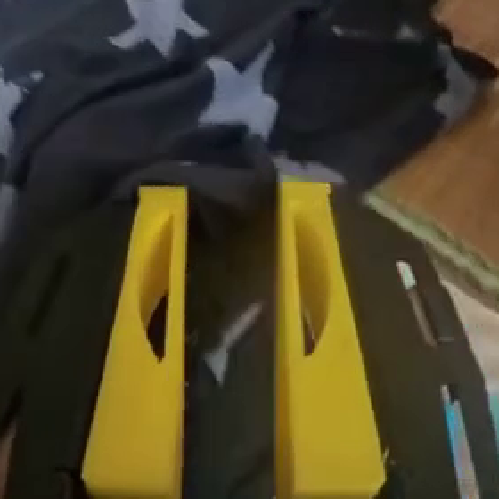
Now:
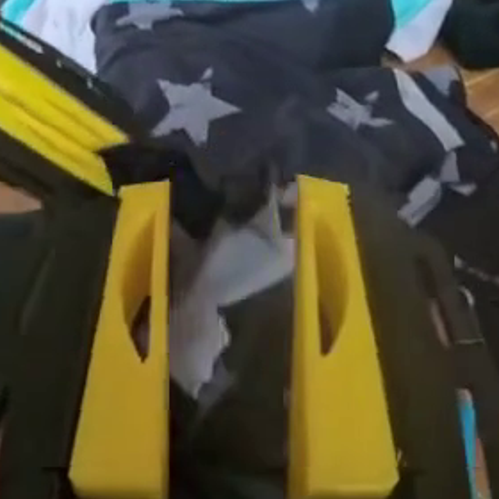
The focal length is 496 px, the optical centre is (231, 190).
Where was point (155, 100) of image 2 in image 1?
out of view
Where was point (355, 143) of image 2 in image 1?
out of view
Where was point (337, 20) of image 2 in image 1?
out of view
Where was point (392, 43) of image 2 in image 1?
out of view
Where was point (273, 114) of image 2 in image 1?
out of view
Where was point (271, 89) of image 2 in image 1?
out of view
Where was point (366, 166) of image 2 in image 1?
out of view
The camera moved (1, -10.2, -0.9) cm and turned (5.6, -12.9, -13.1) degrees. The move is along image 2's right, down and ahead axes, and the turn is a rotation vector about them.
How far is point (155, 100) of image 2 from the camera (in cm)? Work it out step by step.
Match in image 1: out of view, so can't triangulate
Depth ≈ 44.0 cm
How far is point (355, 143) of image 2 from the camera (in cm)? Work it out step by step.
Match in image 1: out of view, so can't triangulate
Depth ≈ 40.1 cm
